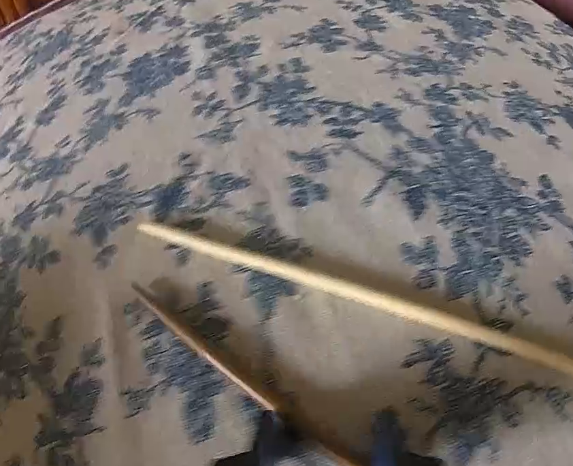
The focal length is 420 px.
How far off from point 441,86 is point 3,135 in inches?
11.43

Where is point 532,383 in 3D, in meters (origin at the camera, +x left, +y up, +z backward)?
(-0.085, -0.049, -0.119)

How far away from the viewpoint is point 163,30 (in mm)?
298

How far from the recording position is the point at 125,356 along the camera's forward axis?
140mm

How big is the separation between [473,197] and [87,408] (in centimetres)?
17.6

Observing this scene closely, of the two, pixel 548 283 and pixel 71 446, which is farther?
pixel 548 283

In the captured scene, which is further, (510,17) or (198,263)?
(510,17)

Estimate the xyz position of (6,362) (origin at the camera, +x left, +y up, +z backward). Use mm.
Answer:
(121, -47, -143)

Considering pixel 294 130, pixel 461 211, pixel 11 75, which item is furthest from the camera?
pixel 11 75

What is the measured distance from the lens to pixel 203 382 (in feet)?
0.432

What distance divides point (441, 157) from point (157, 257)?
13.3cm

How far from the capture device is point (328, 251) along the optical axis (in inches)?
6.21

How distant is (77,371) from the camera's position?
13.8 cm

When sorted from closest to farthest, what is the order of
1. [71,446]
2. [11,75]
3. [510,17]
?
[71,446] < [510,17] < [11,75]

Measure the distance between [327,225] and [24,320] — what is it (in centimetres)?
13.6

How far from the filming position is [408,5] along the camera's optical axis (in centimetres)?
29.5

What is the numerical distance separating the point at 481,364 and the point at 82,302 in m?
0.155

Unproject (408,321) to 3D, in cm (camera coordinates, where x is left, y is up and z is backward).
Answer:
(-4.2, -3.0, -13.8)

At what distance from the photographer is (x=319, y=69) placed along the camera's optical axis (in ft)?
0.772

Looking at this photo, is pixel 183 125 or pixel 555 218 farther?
pixel 183 125

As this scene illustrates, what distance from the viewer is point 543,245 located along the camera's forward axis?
15.2cm

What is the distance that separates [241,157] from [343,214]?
0.191ft

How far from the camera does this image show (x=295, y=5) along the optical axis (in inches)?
11.87
